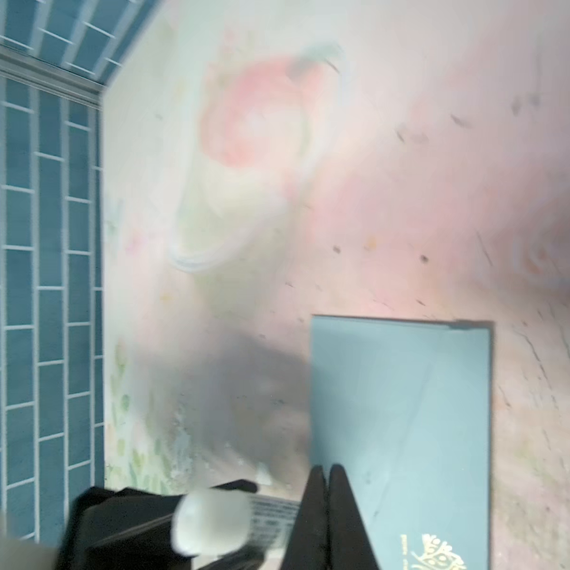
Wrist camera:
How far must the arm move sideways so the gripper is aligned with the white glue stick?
Left: 42mm
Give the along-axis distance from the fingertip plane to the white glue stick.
About 21mm
